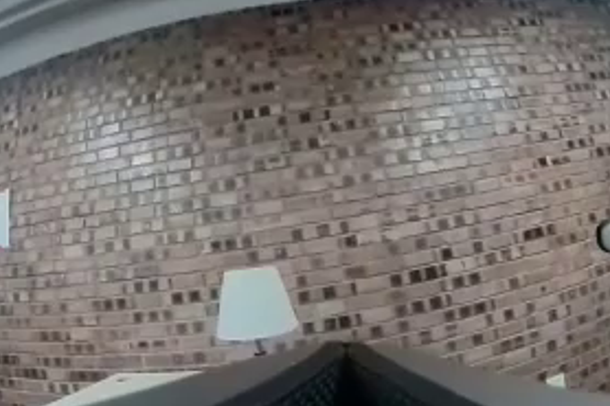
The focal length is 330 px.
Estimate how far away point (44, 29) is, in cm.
152.2
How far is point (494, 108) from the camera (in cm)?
146.2
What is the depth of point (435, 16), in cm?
158.5
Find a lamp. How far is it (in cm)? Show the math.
Location: (257, 308)
Edges: (254, 343), (263, 266)
Size in the image = sqrt((263 - 254)^2 + (343 - 266)^2) = 78 px
Real size ≈ 19.1 cm
Distance = focal length * real size / size in the image = 330 * 19.1 / 78 = 80.8 cm
